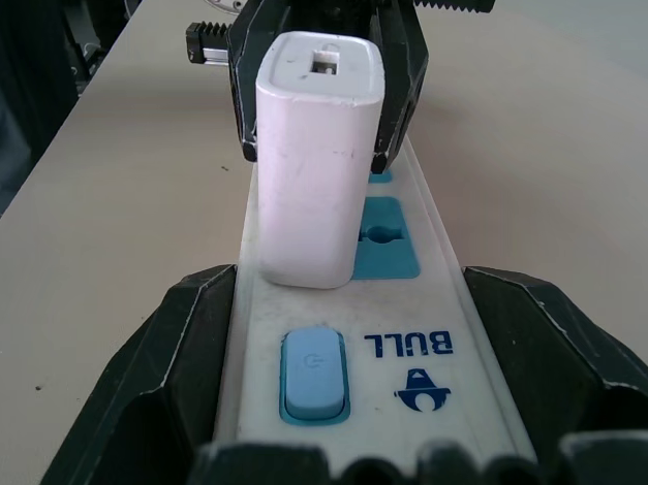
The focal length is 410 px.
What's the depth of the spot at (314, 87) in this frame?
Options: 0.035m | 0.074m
0.074m
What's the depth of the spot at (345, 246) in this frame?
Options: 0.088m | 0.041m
0.088m
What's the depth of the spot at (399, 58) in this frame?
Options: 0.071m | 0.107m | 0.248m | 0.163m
0.107m
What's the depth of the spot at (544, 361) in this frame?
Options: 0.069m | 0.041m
0.069m
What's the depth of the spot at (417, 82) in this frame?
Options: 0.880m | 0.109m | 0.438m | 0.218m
0.109m
